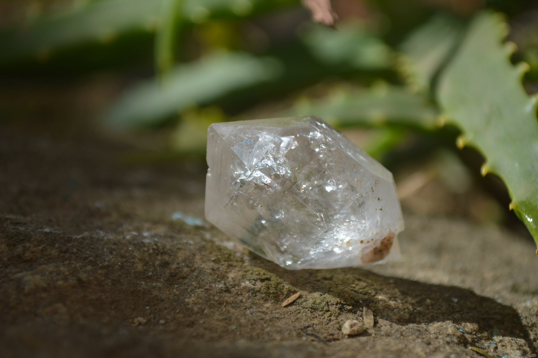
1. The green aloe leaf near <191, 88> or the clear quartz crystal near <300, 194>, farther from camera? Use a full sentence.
Seen from the camera, of the green aloe leaf near <191, 88> and the clear quartz crystal near <300, 194> the further one is the green aloe leaf.
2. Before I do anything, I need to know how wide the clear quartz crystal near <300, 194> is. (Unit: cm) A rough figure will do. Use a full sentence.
Width-wise, the clear quartz crystal near <300, 194> comes in at 3 centimeters.
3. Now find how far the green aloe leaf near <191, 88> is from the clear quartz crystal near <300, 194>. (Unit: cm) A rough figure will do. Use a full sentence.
From the clear quartz crystal near <300, 194> to the green aloe leaf near <191, 88> it is 11 centimeters.
